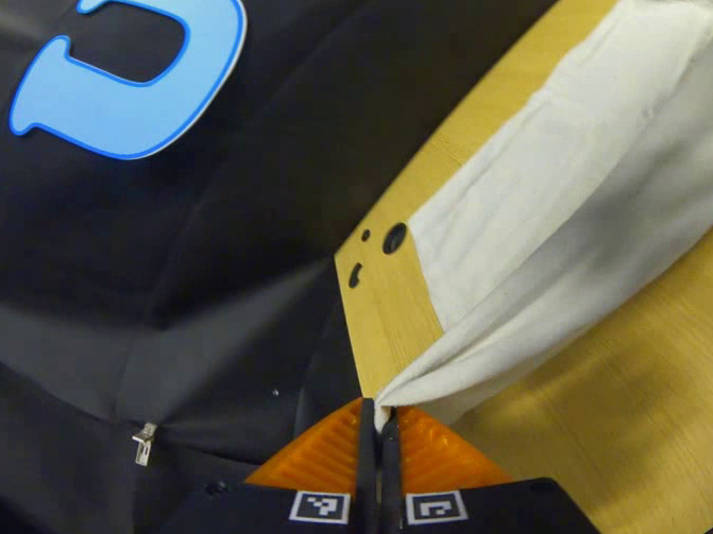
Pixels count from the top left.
What's the depth to pixel (x=560, y=131)? Reply in plain English.
Answer:
I'd estimate 11.8 inches.
What is the direct line distance between pixel (x=471, y=31) and pixel (x=502, y=122)? Reply in plain English.
Answer:
They're about 7.1 inches apart.
When you look at this picture and think about how far things are from the camera, which would you say is nearer, pixel (x=584, y=139) or pixel (x=502, y=122)? Reply in plain English.
Answer:
I'd say pixel (x=584, y=139).
